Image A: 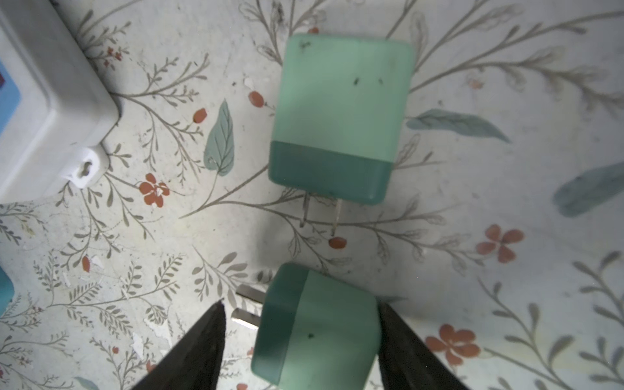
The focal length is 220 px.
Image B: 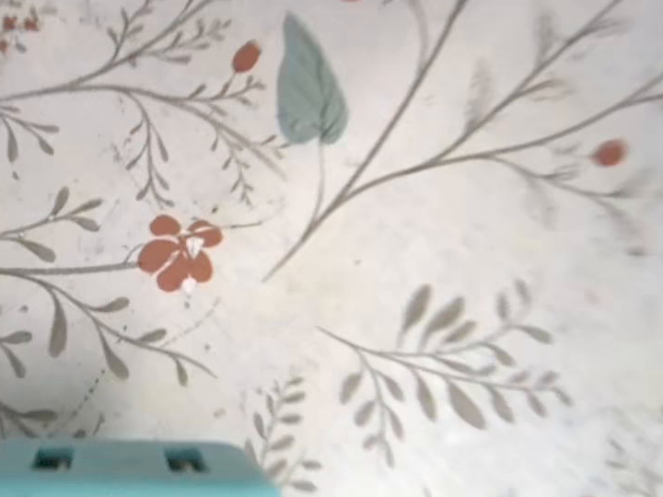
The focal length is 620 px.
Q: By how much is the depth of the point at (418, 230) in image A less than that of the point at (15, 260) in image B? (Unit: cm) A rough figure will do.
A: 4
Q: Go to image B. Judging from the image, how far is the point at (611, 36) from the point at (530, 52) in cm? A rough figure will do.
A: 2
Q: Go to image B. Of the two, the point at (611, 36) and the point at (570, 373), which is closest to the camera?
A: point at (570, 373)
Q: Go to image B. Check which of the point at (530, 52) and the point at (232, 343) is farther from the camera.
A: point at (530, 52)
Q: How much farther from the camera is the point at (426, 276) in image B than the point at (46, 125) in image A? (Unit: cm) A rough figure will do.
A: 6
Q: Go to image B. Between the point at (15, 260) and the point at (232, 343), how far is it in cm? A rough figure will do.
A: 5
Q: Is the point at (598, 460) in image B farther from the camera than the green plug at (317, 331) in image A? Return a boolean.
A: true
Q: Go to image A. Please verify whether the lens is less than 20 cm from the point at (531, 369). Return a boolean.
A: true
